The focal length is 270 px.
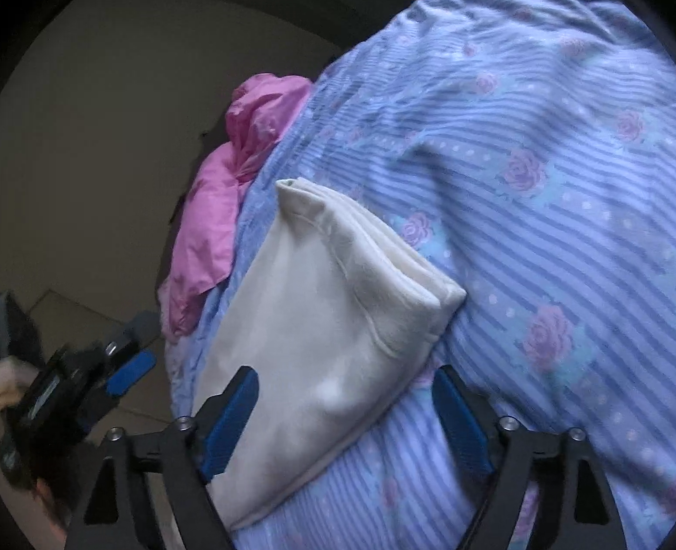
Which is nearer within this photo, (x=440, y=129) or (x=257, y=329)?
(x=440, y=129)

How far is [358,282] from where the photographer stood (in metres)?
0.125

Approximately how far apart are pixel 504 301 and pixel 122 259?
99.29 inches

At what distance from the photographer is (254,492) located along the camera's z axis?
0.148 metres

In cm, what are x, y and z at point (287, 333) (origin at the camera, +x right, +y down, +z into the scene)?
(-3.8, 4.3, 19.2)

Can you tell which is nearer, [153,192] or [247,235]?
[247,235]

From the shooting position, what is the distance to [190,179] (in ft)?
5.502

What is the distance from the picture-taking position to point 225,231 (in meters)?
0.515

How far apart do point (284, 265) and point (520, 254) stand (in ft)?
0.630

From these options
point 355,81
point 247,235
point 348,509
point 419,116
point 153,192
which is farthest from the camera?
point 153,192

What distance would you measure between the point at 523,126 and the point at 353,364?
139mm

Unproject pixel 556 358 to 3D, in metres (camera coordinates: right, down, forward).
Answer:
(0.068, 0.025, 0.059)

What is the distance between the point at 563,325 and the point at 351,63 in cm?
51.7

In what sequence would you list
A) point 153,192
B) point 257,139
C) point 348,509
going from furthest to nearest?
point 153,192 > point 257,139 > point 348,509

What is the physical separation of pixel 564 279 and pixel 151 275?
96.65 inches

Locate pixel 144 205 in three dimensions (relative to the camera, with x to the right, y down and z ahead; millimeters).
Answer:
(-1530, -571, 1659)

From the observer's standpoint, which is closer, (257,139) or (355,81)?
(355,81)

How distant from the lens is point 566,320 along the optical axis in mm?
60

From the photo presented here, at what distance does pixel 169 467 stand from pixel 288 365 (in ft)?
0.436

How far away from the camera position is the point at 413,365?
10.4 centimetres

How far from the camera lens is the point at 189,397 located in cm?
55.5

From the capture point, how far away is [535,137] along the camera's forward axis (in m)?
0.082

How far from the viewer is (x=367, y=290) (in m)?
0.119
